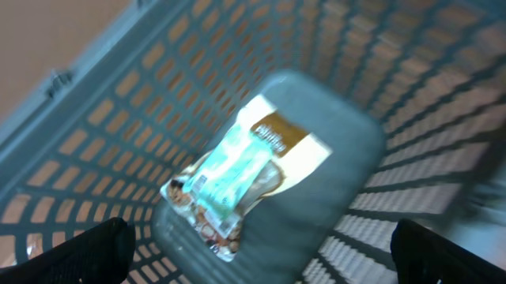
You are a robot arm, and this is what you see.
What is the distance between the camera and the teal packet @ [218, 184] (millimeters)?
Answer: Its depth is about 351 millimeters.
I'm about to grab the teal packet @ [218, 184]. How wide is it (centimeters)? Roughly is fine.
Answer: I'd say 7 centimeters.
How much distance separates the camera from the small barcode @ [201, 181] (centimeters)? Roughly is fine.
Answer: About 36 centimeters from the camera.
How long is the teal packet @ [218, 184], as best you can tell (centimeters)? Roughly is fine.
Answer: 12 centimeters or so.
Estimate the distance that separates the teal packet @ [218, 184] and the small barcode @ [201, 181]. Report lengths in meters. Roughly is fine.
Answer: About 0.03 meters apart.
